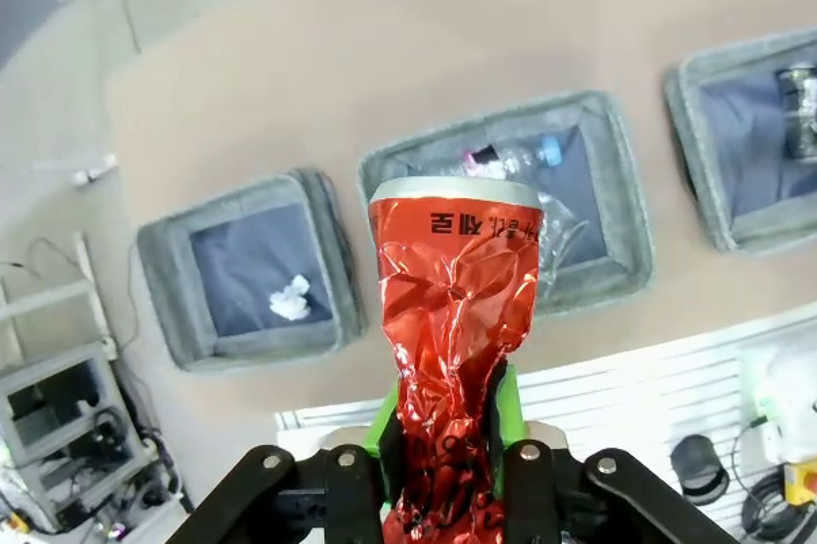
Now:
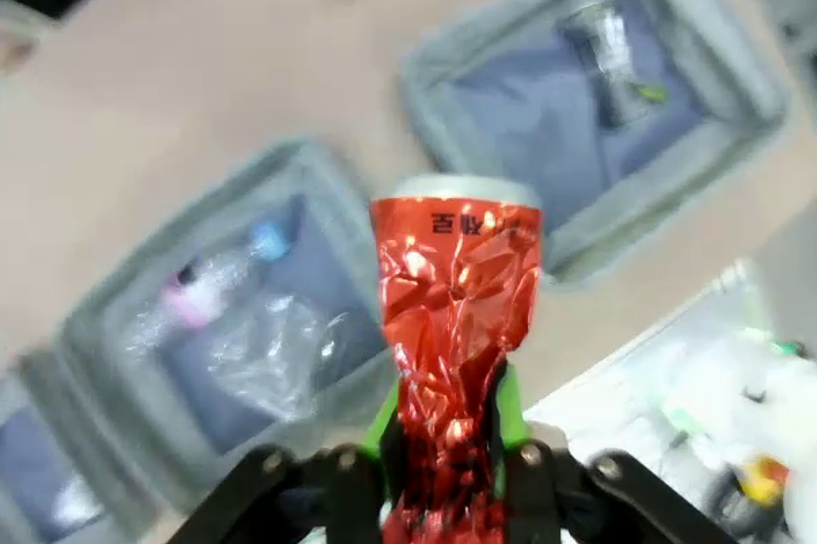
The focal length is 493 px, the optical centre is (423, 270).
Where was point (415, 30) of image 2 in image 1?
[682, 41]
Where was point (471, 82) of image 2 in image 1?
[711, 91]
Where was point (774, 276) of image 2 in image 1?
out of view
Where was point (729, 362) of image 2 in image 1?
[816, 370]
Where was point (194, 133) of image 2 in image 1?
[505, 55]
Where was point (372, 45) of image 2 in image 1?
[650, 40]
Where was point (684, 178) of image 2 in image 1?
out of view
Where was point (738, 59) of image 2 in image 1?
out of view
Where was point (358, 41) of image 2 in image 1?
[642, 34]
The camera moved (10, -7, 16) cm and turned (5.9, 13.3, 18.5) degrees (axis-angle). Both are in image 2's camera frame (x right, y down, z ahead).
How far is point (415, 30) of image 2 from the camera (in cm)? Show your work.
In image 1: (682, 41)
Lens distortion: too large to triangulate
Depth by eye ≈ 40.4 cm
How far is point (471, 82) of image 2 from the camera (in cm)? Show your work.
In image 1: (711, 91)
Lens distortion: too large to triangulate
Depth by eye ≈ 40.2 cm
